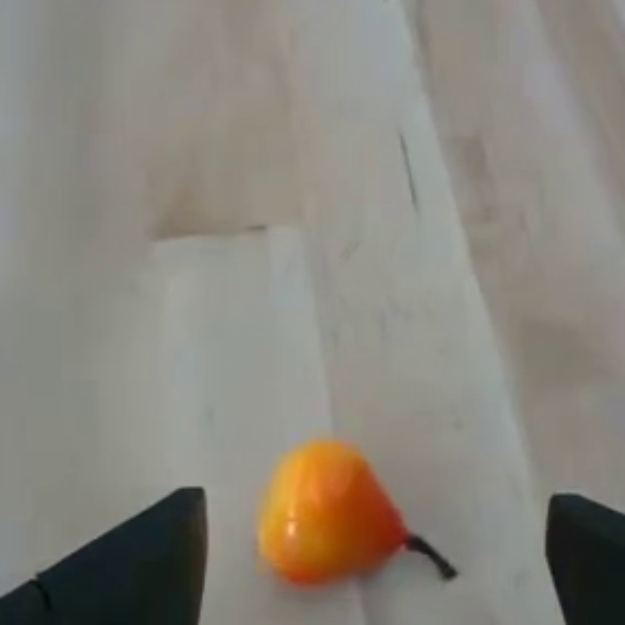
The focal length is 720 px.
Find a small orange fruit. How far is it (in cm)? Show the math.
Pixel: (326, 518)
Endpoints: (351, 446), (358, 575)
Size in pixels = √((358 - 351)² + (575 - 446)²) = 129 px
Physical size ≈ 2.9 cm
Distance = focal length · physical size / size in pixels = 720 · 2.9 / 129 = 16.2 cm
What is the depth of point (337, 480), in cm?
15.1
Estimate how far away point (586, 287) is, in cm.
19.4
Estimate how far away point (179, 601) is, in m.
0.091
